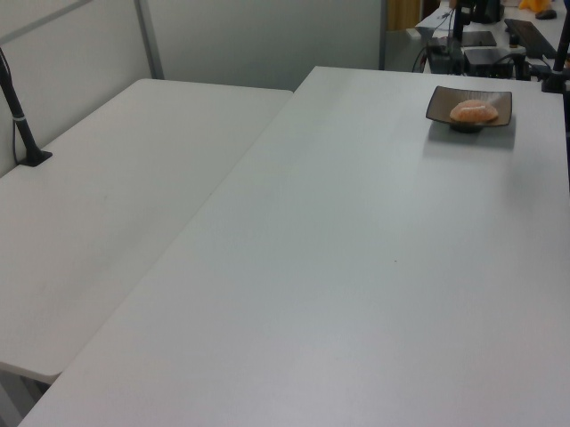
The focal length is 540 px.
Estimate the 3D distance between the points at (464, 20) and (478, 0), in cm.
10.1
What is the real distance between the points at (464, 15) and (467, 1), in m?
0.04
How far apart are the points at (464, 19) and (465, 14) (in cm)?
1.0
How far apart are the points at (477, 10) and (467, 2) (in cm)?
12.6
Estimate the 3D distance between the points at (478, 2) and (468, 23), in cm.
9.6
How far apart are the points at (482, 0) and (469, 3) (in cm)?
12.0
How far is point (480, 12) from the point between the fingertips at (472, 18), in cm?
4.3
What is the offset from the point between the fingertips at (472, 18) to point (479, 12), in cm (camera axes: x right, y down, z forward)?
2.5, -2.3, 2.6
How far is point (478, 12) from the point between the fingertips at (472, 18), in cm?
4.3
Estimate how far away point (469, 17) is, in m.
1.12
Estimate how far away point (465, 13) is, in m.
1.12
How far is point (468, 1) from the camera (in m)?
1.08
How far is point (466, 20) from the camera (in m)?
1.12
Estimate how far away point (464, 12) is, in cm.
111.6
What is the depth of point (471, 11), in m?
1.11
